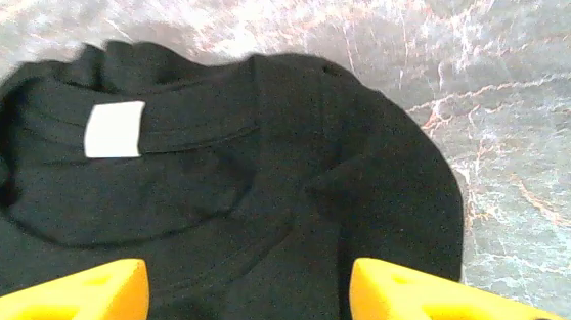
Query: distance gripper fingertips→the tag near (114,129)? No need to be exact.
Result: Approx. 0.12 m
